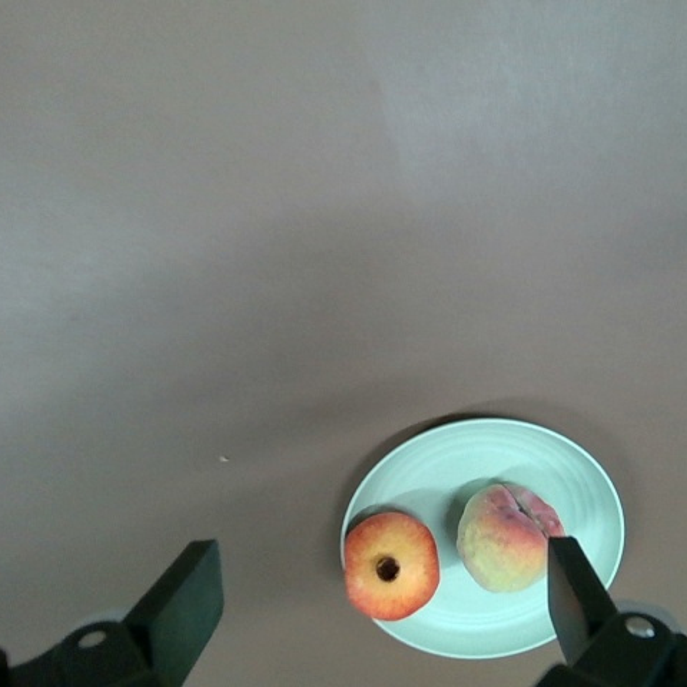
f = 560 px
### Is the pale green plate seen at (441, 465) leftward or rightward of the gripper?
right

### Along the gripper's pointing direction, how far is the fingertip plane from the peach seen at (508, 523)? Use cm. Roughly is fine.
22 cm

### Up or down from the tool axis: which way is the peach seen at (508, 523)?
down

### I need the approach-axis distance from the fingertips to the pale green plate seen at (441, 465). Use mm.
267 mm

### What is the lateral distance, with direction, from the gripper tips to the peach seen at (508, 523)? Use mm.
75 mm to the right

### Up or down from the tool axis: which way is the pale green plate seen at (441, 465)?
down

